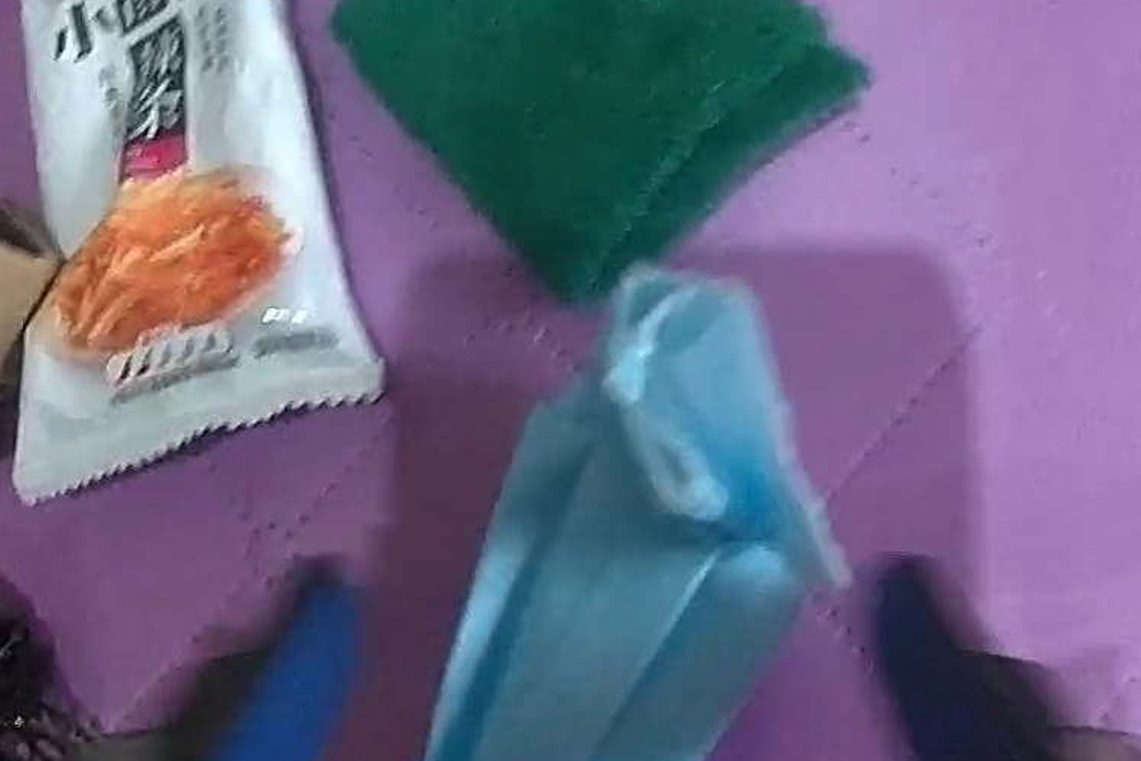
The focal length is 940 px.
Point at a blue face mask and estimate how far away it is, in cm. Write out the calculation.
Location: (654, 550)
Opposite edges: (482, 554), (729, 722)
Size in the image = sqrt((729 - 482)^2 + (722 - 554)^2) = 299 px
True size: about 3.8 cm
Distance from the camera = focal length * true size / size in the image = 940 * 3.8 / 299 = 11.9 cm
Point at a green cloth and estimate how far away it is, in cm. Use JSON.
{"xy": [596, 78], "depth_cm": 14.7}
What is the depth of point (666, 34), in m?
0.15
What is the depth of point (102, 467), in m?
0.14
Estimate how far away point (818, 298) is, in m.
0.15
